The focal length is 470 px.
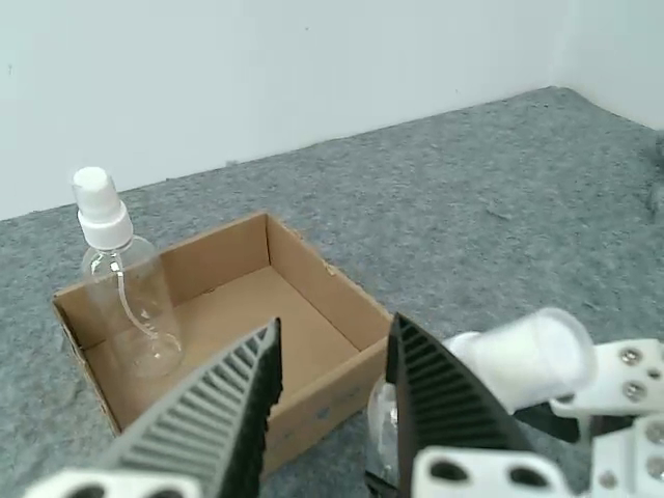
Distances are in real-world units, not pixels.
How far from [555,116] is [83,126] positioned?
0.59 metres

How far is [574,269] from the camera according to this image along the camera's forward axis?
0.41 metres

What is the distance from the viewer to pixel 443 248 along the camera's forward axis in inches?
16.52

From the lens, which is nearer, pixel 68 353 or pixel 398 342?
pixel 398 342

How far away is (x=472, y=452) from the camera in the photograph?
3.18 inches

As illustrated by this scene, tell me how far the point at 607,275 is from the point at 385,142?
0.29 m

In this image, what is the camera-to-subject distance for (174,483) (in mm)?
71

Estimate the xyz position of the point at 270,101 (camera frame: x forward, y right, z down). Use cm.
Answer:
(51.1, -6.6, -16.6)

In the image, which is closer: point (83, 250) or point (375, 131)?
point (83, 250)

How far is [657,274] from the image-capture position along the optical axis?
0.41m

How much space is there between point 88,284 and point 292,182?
0.898 ft

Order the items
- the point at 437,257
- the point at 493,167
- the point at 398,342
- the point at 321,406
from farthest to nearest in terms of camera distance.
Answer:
the point at 493,167
the point at 437,257
the point at 321,406
the point at 398,342

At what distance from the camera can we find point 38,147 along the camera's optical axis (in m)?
0.43

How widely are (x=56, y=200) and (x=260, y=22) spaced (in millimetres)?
266

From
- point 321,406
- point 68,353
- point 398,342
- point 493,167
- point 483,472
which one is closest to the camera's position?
point 483,472

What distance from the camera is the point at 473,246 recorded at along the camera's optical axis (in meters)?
0.42

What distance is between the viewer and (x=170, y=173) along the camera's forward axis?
0.50 metres

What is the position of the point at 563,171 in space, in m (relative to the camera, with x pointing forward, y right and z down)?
(0.536, 0.267, -0.093)

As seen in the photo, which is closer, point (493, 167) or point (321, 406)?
point (321, 406)

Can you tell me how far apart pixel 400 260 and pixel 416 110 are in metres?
0.30

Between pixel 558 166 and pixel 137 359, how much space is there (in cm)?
49.0

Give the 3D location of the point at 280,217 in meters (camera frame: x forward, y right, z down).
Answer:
(0.451, -0.048, -0.035)

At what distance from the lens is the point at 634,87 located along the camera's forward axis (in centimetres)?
64.6
